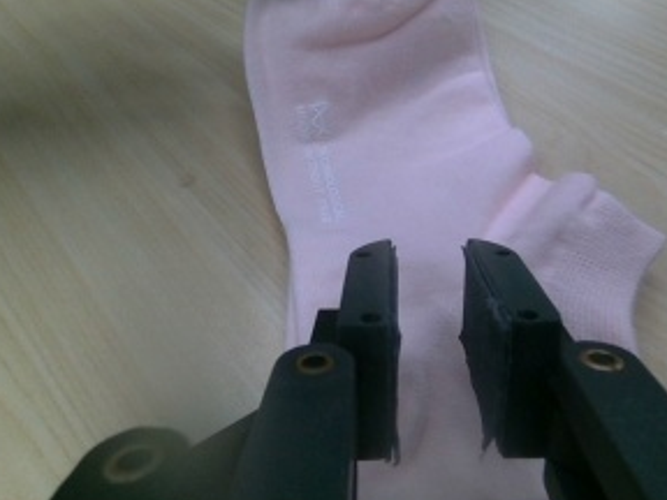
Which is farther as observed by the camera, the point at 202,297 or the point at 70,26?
the point at 70,26

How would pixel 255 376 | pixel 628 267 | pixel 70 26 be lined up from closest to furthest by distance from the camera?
pixel 628 267 < pixel 255 376 < pixel 70 26

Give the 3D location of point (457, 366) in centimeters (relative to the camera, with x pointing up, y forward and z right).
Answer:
(-2.3, 9.9, 2.5)

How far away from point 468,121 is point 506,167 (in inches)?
1.07

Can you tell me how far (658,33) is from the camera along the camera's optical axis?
0.627 feet

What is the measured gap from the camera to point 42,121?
8.13 inches

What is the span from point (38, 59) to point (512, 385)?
0.251m

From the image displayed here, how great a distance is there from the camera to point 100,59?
230 mm

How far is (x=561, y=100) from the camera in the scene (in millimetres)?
175

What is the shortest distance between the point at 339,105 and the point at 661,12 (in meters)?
0.148

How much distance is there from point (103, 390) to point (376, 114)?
0.117 metres

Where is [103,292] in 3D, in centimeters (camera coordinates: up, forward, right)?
(-1.2, 15.1, -6.5)

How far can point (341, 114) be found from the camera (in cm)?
17.4

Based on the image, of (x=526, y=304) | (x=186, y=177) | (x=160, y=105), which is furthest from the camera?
(x=160, y=105)

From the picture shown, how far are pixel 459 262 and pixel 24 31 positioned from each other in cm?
24.6

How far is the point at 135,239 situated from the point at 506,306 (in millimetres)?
124

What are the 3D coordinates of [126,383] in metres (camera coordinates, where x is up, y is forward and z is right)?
(-0.034, 0.132, -0.052)

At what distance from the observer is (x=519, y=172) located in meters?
0.146

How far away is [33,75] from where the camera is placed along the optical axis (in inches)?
9.03

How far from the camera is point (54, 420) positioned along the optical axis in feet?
0.424

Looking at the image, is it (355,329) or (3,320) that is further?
(3,320)

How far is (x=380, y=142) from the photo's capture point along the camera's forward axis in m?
0.168

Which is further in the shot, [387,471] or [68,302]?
[68,302]
